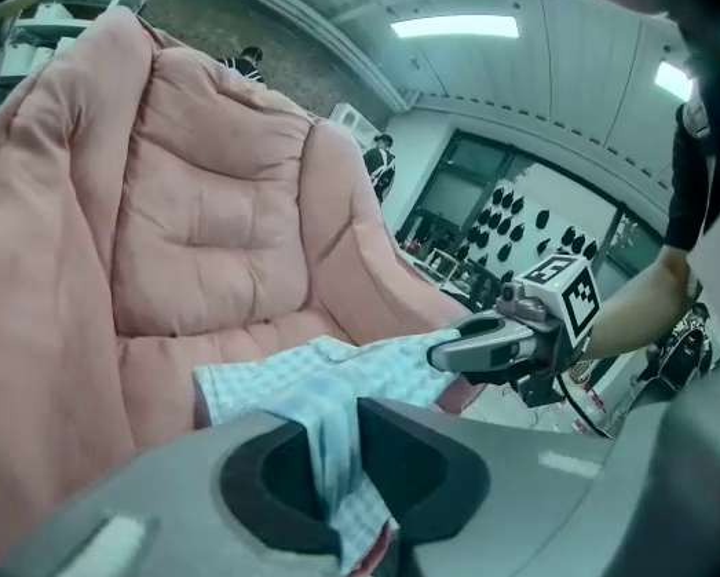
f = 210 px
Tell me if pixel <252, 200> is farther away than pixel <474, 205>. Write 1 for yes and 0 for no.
0
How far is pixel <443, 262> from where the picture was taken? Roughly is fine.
271 centimeters
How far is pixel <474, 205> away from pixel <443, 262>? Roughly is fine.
98 centimeters
